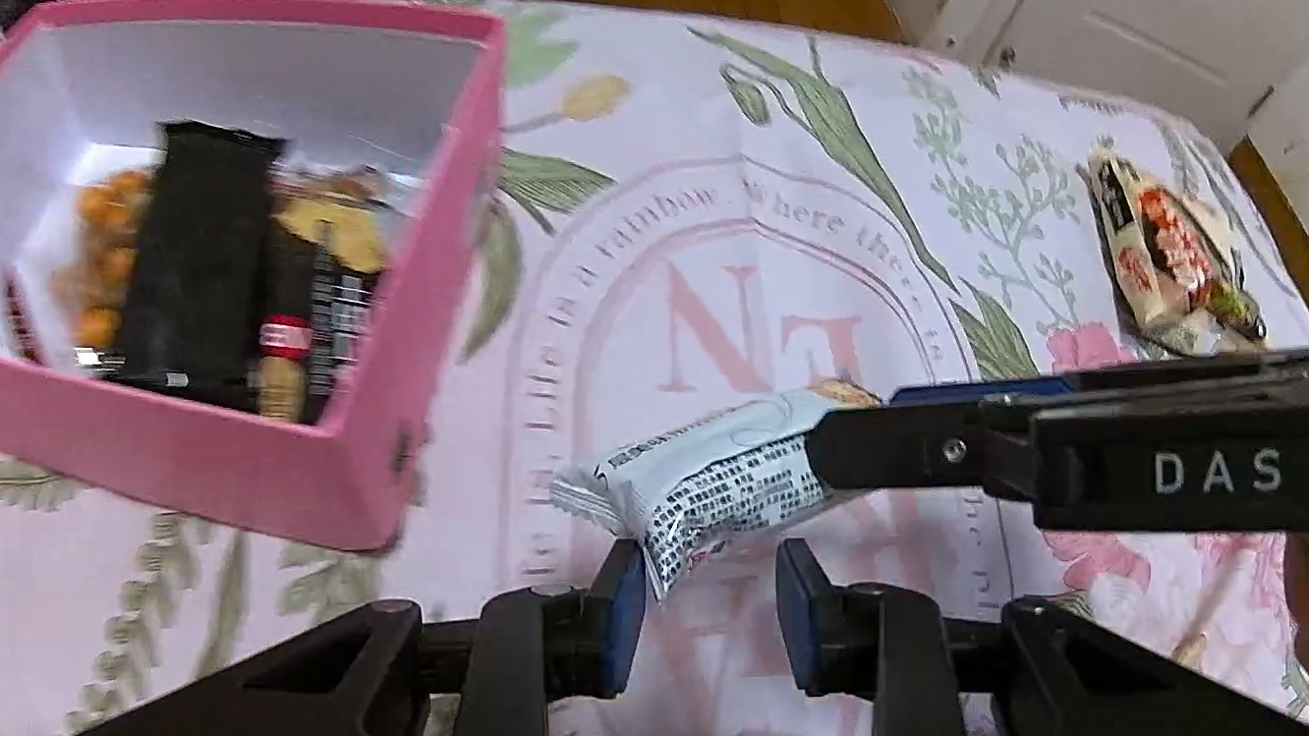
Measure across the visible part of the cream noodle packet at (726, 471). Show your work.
Physical size ≈ 2.9 cm
Opposite edges: (699, 421), (761, 533)
Size in pixels = √((761 - 699)² + (533 - 421)²) = 128 px
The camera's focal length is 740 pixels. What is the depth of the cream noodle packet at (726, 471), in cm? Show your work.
Depth = focal length · physical size / size in pixels = 740 · 2.9 / 128 = 16.8 cm
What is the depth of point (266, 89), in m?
0.31
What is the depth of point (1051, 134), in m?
0.52
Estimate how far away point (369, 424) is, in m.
0.20
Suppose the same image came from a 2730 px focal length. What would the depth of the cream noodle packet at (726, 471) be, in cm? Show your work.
Depth = focal length · physical size / size in pixels = 2730 · 2.9 / 128 = 61.9 cm
